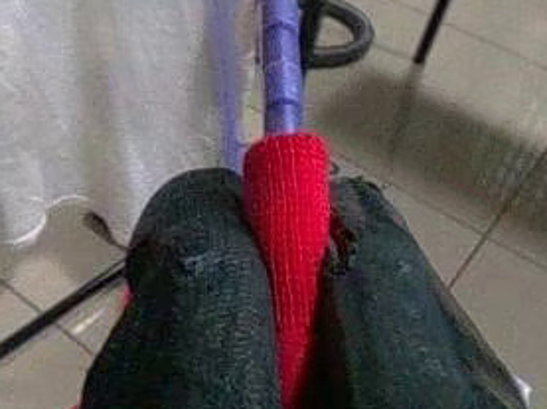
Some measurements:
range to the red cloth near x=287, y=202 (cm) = 7
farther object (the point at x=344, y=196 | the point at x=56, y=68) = point at x=56, y=68
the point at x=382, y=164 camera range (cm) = 130
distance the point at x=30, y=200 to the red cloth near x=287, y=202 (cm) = 74
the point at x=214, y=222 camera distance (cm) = 7
